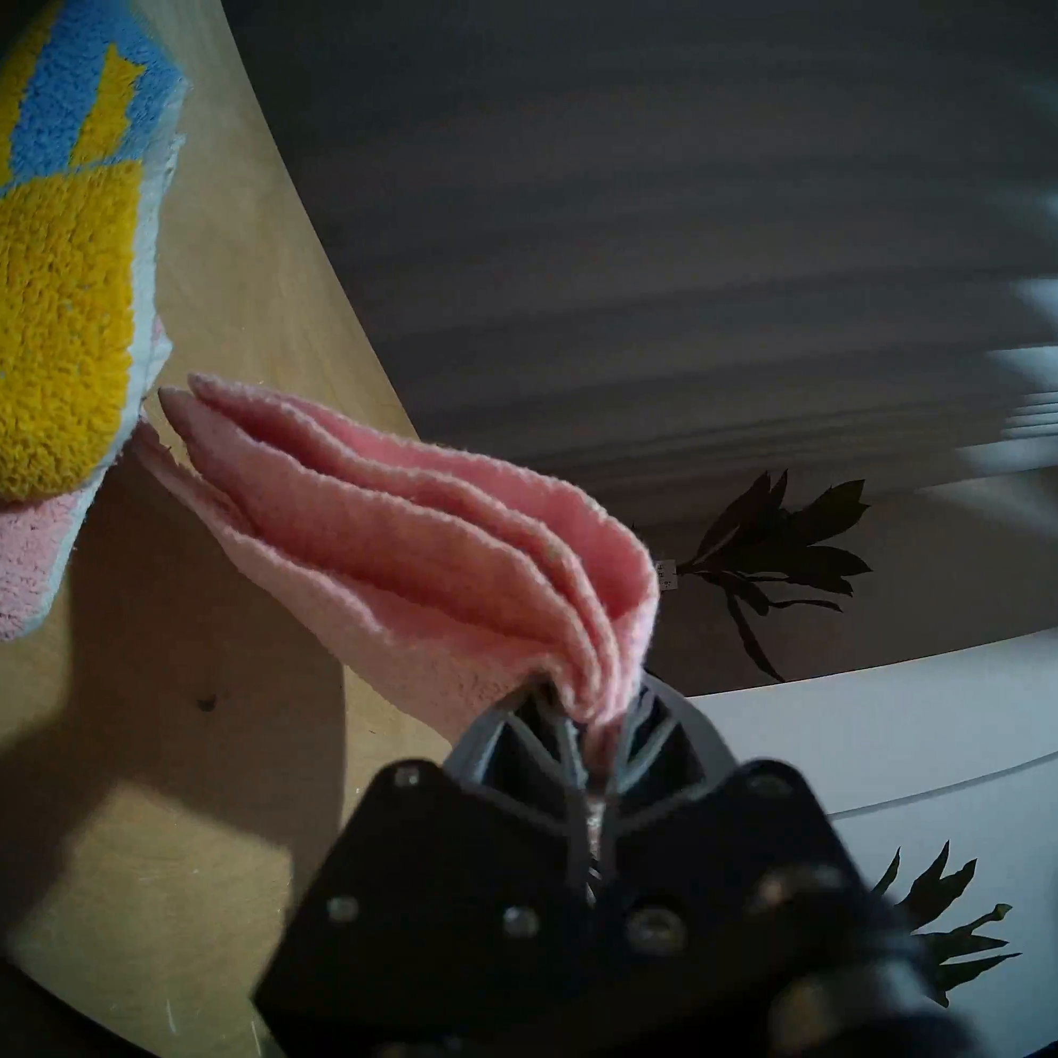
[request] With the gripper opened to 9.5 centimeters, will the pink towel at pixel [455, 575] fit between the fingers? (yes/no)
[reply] yes
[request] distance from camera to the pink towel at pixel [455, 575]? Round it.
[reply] 12 centimeters
